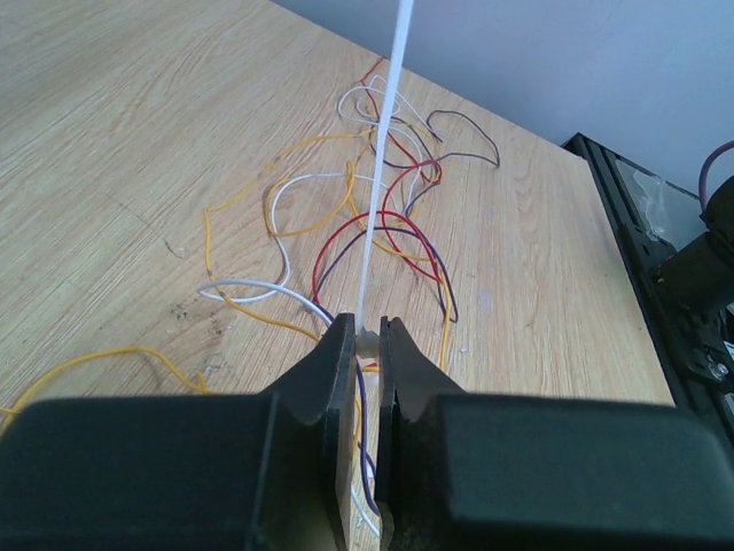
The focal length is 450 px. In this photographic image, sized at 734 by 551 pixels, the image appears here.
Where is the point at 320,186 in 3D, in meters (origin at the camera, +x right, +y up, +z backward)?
(-0.036, 0.068, -0.342)

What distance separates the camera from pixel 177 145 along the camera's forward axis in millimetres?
308

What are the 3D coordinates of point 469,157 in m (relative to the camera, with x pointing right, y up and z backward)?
(0.107, 0.125, -0.471)

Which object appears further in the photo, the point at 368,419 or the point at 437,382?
the point at 368,419

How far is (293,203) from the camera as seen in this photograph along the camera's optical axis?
31.7 cm

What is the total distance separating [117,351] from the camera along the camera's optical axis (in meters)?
0.20

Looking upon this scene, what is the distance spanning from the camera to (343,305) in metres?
0.28

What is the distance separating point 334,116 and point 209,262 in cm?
21.9

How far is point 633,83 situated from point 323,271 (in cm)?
55.8

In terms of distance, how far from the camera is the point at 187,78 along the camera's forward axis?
363 millimetres

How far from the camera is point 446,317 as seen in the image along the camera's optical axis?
0.31 metres

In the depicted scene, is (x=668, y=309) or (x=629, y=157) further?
(x=629, y=157)

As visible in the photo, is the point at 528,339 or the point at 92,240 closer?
the point at 92,240

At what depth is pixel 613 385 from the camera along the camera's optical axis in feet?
1.08

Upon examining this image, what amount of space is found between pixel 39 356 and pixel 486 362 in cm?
24.4

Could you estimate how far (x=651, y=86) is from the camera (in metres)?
0.60

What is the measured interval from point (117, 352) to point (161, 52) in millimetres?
283
